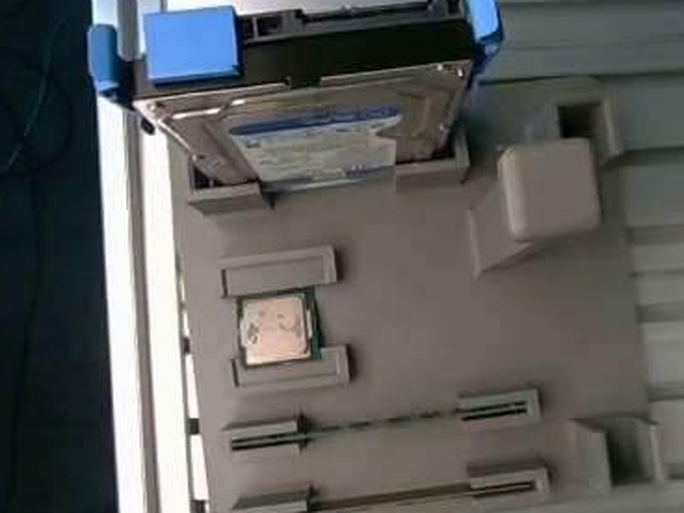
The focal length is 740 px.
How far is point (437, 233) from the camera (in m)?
0.360
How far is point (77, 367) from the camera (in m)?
1.157
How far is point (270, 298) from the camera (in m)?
0.353
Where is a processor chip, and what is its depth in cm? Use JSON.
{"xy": [277, 320], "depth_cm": 34.7}
